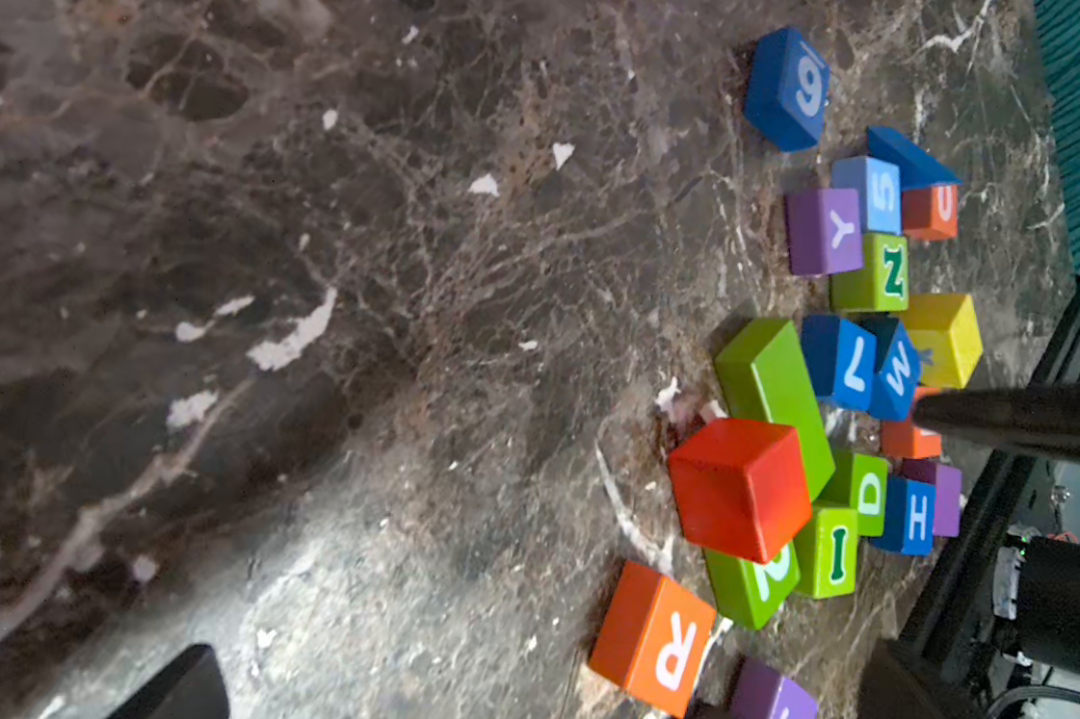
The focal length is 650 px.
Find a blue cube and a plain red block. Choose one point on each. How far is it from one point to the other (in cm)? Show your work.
Blue cube: at (789, 83), depth ≈ 22.5 cm
Plain red block: at (738, 468), depth ≈ 18.3 cm
Offset in the image plane ≈ 12.0 cm
Depth offset = 22.5 - 18.3 = 4.2 cm
Distance = sqrt(offset in the image plane^2 + depth offset^2) = sqrt(12.0^2 + 4.2^2) = 12.7 cm
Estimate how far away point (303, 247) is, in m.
0.134
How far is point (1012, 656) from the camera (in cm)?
34.7
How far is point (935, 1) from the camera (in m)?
0.344
